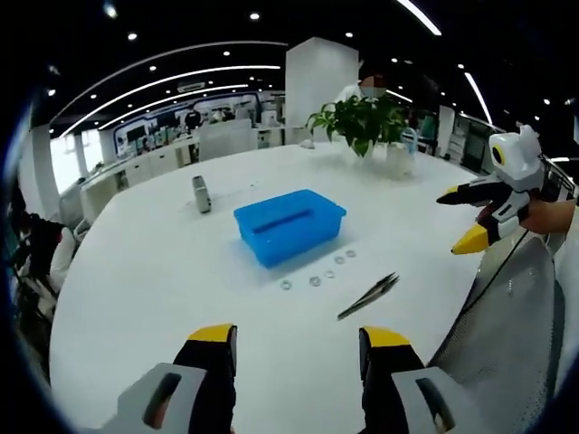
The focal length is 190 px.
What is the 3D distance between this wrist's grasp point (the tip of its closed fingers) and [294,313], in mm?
120

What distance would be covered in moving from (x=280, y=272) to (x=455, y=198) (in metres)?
0.300

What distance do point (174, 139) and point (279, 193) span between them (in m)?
4.977

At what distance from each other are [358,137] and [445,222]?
1.457ft

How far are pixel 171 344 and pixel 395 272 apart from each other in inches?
13.61

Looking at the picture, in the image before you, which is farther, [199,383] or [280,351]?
[280,351]

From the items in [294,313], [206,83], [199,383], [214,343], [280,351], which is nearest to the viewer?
[199,383]

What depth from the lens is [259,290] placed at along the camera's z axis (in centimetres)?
25.7

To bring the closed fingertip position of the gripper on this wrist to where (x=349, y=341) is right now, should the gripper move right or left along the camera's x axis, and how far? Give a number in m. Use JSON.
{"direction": "right", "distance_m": 0.055}

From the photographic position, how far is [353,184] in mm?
576

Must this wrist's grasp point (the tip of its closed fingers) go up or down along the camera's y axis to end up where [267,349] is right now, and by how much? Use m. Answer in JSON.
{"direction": "down", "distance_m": 0.071}

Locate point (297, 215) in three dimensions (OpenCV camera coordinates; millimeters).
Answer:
(-6, -43, 412)

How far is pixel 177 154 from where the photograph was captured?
200.5cm

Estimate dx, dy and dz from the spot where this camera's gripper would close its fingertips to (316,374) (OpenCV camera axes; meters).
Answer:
(0.014, 0.088, 0.047)

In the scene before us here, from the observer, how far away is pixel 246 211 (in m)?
0.343

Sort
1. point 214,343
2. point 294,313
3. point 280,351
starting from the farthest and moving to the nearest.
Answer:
point 294,313 → point 280,351 → point 214,343

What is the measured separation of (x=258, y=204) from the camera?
35.4 cm

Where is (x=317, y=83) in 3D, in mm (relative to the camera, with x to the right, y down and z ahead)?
(310, -2601, 2504)

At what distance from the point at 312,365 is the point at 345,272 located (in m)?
0.150

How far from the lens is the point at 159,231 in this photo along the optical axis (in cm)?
37.3

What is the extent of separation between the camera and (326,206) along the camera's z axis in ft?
1.230

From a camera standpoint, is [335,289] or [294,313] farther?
[335,289]

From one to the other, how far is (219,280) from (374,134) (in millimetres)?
689

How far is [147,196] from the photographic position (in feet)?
1.855

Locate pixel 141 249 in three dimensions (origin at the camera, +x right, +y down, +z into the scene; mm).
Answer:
(-354, 30, 320)

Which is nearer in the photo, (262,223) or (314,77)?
(262,223)

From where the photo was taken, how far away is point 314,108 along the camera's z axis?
2804 millimetres
